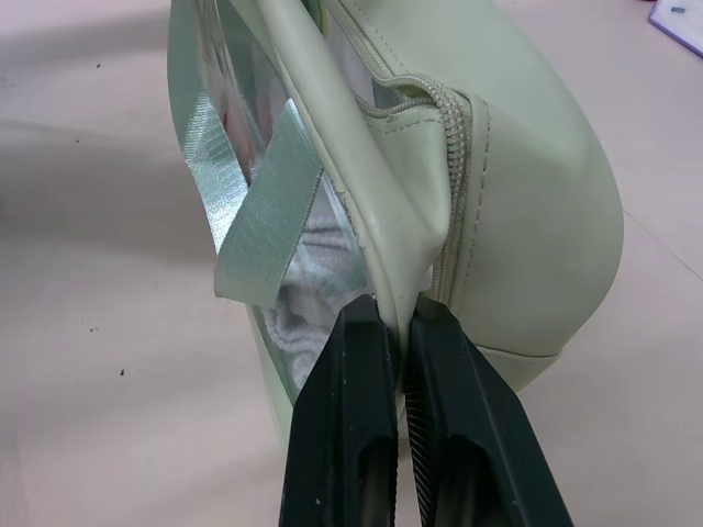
Which is closest to the camera between the spot at pixel (189, 387) and the spot at pixel (461, 193)? Tell me briefly. The spot at pixel (461, 193).
What depth would a depth sensor at the camera report for the spot at pixel (367, 334)? (in centimeters) Tell me briefly. Roughly 7.3cm.
how far apart the spot at pixel (417, 66) and the spot at pixel (189, 387)
(in centimeters) Tell me briefly. Close to 16.8cm.
